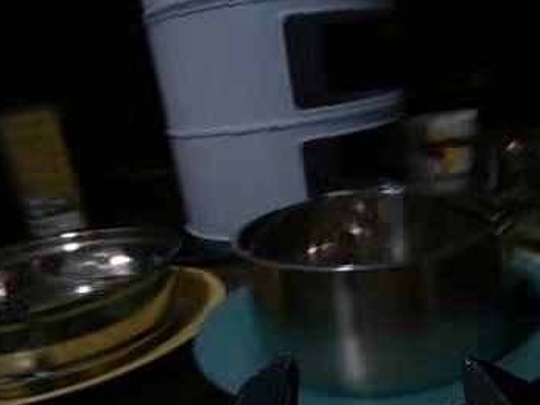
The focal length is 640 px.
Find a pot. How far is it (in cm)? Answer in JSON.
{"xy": [382, 285], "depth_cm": 27.7}
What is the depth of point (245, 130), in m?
0.536
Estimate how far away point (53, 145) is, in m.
0.721
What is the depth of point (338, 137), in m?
0.552
